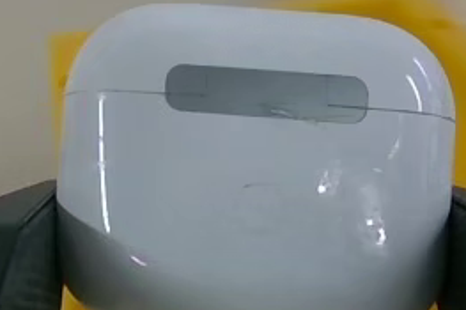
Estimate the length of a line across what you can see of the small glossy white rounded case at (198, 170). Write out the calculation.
Physical span ≈ 5.1 cm
Endpoints: (61, 158), (451, 193)
Span in the image = √((451 - 61)² + (193 - 158)²) = 392 px
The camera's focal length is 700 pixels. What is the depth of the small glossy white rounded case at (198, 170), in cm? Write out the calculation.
Distance = focal length · physical span / span in the image = 700 · 5.1 / 392 = 9.1 cm
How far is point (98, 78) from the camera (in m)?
0.092
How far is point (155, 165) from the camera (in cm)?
8.9
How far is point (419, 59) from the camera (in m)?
0.090
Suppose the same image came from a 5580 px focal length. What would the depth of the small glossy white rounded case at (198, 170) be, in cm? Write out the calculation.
Distance = focal length · physical span / span in the image = 5580 · 5.1 / 392 = 72.6 cm
